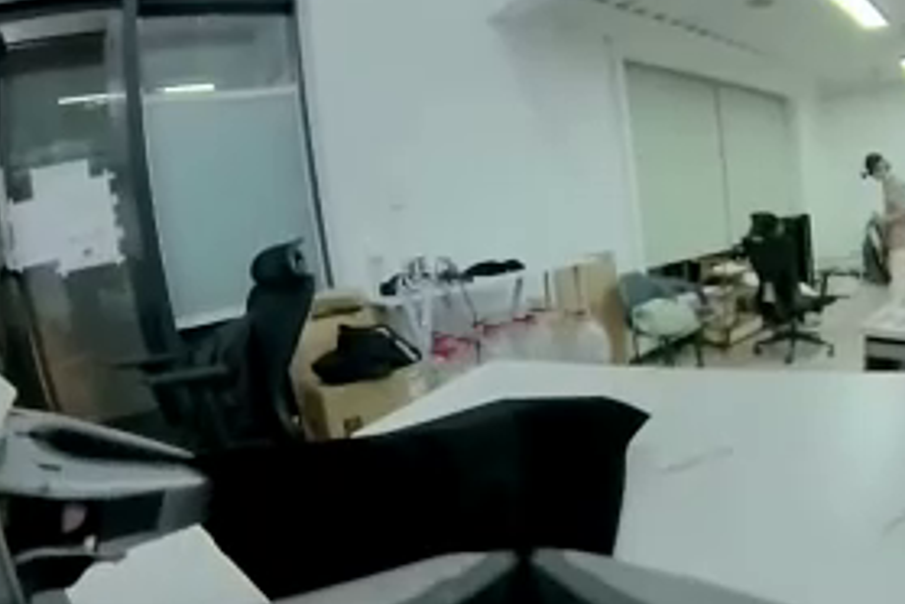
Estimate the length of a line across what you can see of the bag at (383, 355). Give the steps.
True size ~ 42.1 cm
Opposite edges: (322, 355), (420, 355)
Size in the image = 420 - 322 = 98 px
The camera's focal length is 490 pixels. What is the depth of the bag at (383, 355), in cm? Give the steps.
Depth = focal length * true size / size in the image = 490 * 42.1 / 98 = 210.5 cm
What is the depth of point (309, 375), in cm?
198.9
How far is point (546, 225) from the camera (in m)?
3.288
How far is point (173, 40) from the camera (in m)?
2.103
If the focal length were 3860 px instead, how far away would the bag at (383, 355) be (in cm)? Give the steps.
Depth = focal length * true size / size in the image = 3860 * 42.1 / 98 = 1658.2 cm
